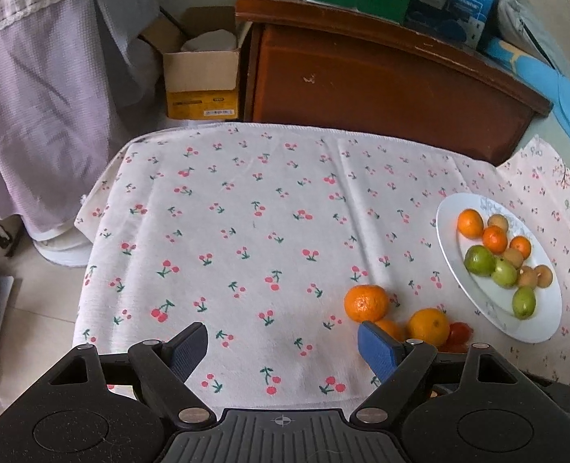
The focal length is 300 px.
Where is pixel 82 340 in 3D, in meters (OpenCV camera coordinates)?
(-0.141, 0.073, 0.166)

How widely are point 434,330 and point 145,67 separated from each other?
1.653 ft

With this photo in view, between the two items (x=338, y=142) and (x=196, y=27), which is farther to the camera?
(x=196, y=27)

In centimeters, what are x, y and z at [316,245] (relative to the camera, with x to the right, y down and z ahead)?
(2.6, 1.2, 25.8)

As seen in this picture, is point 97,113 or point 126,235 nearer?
point 126,235

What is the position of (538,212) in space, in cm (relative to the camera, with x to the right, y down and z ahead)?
(39.3, -3.8, 34.9)

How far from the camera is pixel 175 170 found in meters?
0.294

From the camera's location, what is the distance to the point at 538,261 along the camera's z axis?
0.937 ft

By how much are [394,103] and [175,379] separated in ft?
1.302

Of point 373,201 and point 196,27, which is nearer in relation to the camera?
point 373,201

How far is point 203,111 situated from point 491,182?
1.617ft

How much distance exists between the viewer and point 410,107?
363mm

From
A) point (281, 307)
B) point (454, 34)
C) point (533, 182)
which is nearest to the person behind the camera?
point (281, 307)

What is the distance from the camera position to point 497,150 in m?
0.409

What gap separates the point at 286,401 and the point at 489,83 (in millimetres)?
437

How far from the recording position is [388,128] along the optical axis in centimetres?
39.0

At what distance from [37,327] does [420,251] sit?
681 millimetres

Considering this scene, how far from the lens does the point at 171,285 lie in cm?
21.0

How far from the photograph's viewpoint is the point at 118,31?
0.312 metres

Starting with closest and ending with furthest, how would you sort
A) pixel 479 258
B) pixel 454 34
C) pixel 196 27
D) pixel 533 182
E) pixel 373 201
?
pixel 479 258 → pixel 373 201 → pixel 533 182 → pixel 454 34 → pixel 196 27

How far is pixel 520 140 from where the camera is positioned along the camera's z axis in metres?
0.393

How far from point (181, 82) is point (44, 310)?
521 millimetres

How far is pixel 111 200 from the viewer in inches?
10.18
